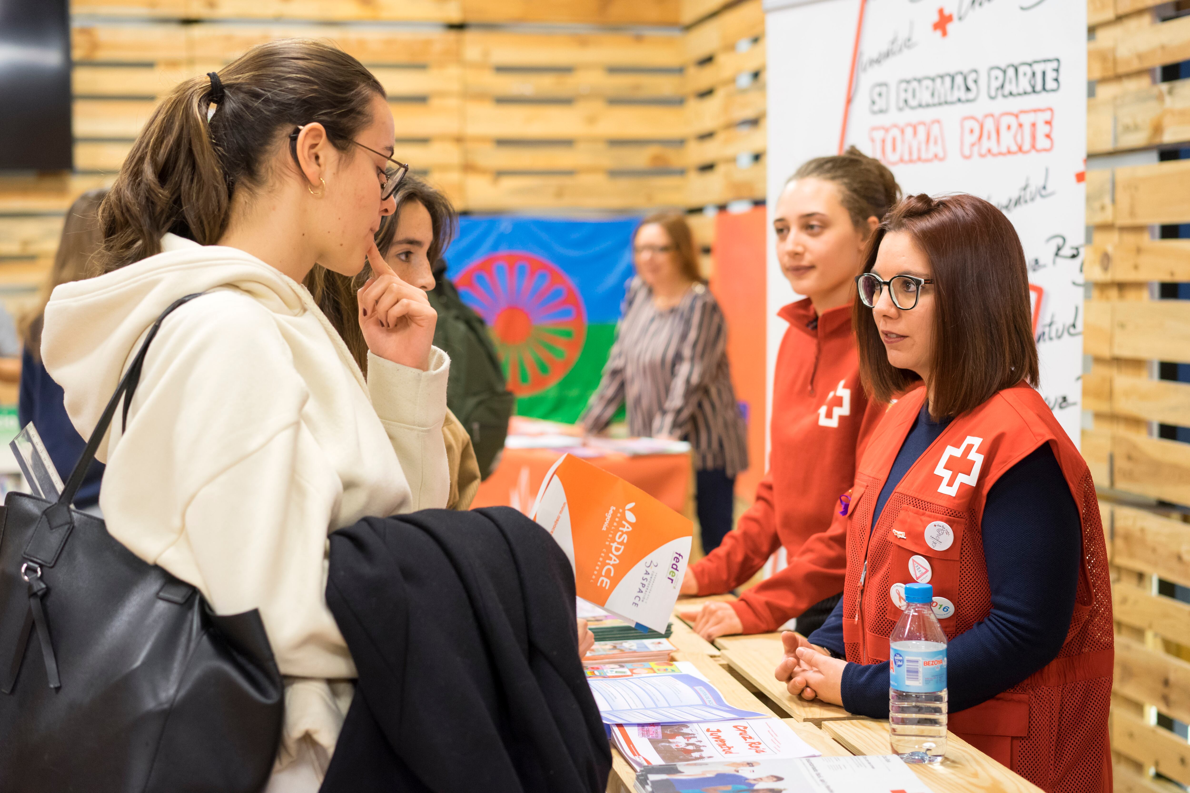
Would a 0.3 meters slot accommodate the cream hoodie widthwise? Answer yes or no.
No
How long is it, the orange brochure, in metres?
0.24 meters
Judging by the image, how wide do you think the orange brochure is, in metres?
0.14 meters
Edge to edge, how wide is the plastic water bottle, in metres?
0.06 meters
